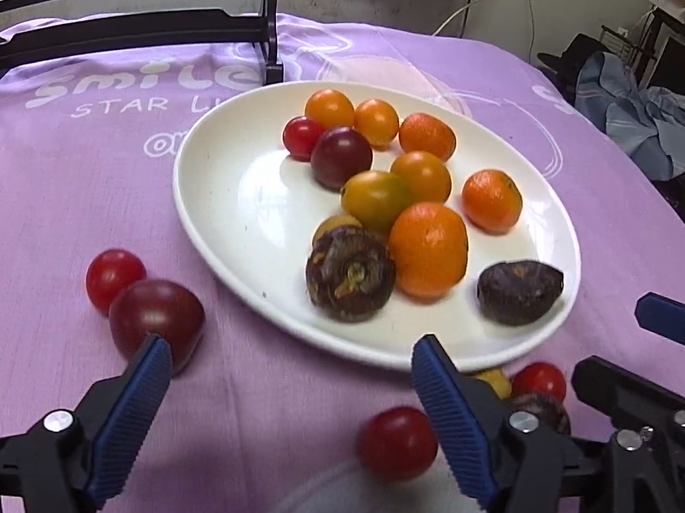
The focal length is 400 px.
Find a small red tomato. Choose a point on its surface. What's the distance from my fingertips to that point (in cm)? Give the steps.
Where the fingertips would meet: at (289, 344), depth: about 13.1 cm
Small red tomato: at (302, 137), depth: about 25.9 cm
Forward = object depth - fingertip depth = 25.9 - 13.1 = 12.8 cm
Right of the fingertips: about 0.8 cm
Down from the fingertips: about -10.4 cm
Distance = sqrt(forward^2 + right^2 + down^2) = sqrt(12.8^2 + 0.8^2 + (-10.4)^2) = 16.5 cm
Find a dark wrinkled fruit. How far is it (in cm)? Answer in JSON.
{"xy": [520, 292], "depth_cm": 17.1}
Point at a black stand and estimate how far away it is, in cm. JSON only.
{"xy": [123, 37], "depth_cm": 36.2}
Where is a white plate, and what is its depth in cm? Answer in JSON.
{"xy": [244, 202], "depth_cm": 23.7}
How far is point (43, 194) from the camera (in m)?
0.231
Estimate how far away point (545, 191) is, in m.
0.247
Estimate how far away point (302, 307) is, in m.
0.185
